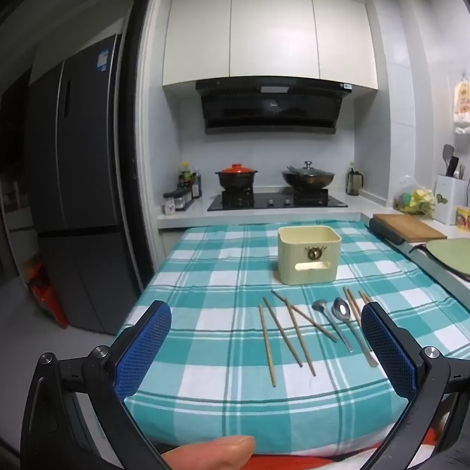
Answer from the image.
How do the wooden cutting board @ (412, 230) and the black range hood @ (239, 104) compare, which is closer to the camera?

the wooden cutting board

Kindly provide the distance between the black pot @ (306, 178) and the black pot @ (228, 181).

43.0 cm

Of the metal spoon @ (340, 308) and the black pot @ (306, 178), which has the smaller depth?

the metal spoon

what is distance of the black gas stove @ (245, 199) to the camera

126.7 cm

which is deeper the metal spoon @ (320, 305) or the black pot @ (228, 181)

the black pot

